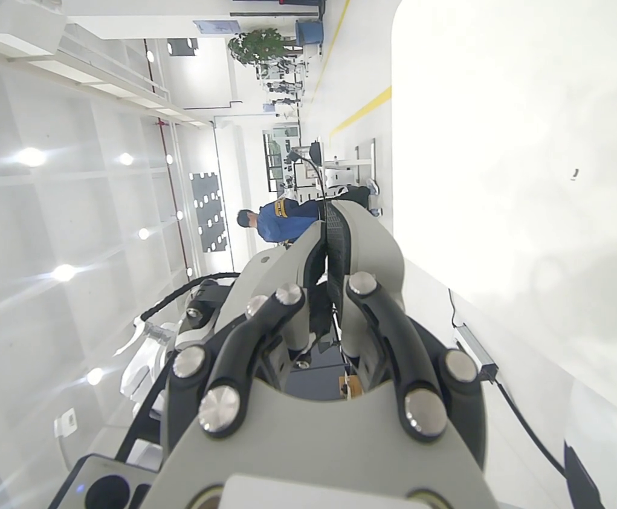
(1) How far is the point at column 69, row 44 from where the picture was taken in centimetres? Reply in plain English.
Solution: About 450 cm.
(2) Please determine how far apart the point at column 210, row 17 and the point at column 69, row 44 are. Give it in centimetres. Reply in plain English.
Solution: That's roughly 256 cm.
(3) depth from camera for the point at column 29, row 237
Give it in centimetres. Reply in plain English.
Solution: Close to 440 cm.
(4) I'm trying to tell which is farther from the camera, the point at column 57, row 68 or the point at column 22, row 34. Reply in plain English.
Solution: The point at column 57, row 68, it's more distant.
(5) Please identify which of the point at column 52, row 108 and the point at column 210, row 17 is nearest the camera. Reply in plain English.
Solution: The point at column 210, row 17 is closer to the camera.
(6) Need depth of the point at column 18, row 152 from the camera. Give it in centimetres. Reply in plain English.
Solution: It's roughly 428 cm from the lens.
